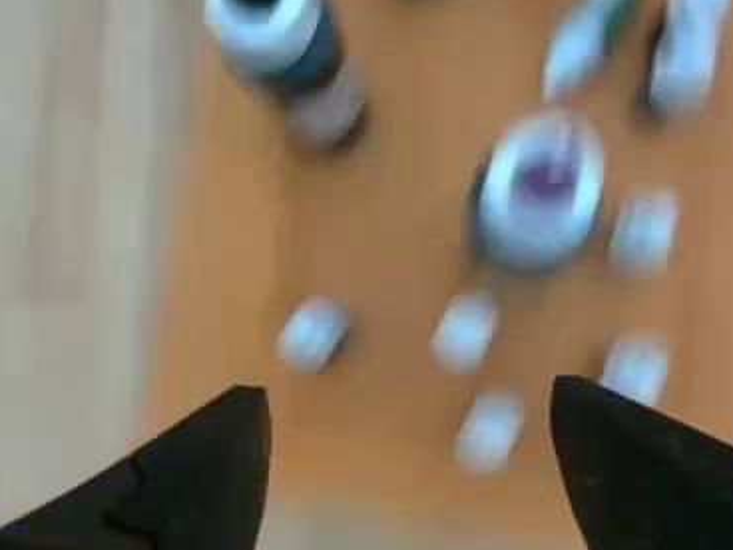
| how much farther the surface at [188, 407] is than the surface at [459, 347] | 5.1cm |
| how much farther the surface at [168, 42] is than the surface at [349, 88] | 6.0cm |
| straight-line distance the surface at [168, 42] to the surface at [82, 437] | 16.8cm |
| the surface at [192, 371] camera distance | 25.3cm |
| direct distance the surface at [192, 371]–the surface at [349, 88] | 12.5cm |
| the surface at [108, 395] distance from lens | 25.7cm |
